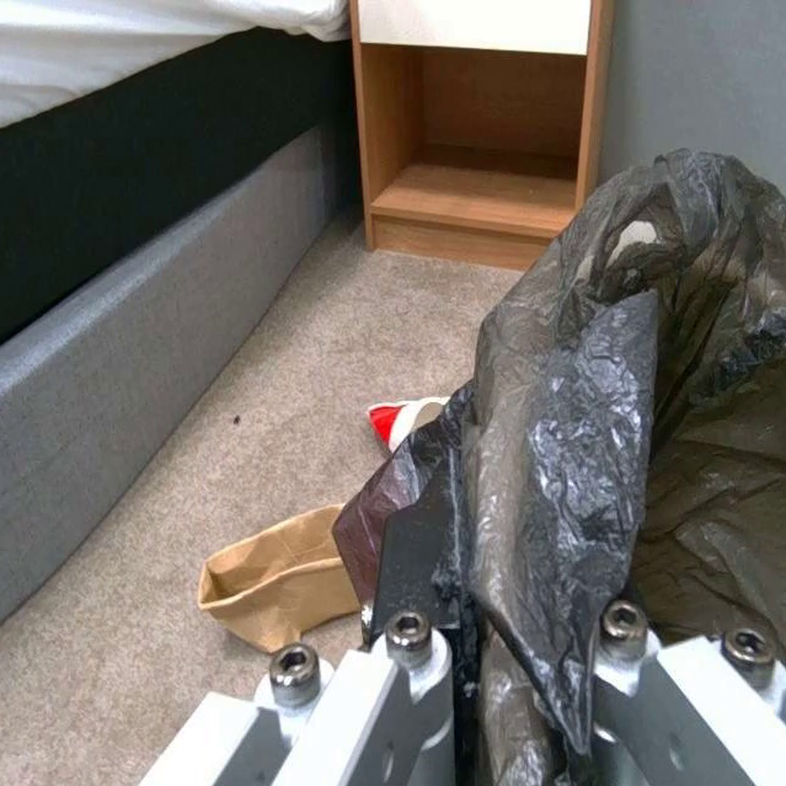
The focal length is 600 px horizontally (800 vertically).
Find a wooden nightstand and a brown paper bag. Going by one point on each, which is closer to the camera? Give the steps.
Wooden nightstand: pixel (479, 90), depth ≈ 123.6 cm
Brown paper bag: pixel (274, 586), depth ≈ 54.9 cm
Comparison: 54.9 < 123.6
Closer: brown paper bag
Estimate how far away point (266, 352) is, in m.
0.920
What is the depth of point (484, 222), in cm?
107.3
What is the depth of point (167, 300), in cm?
74.7
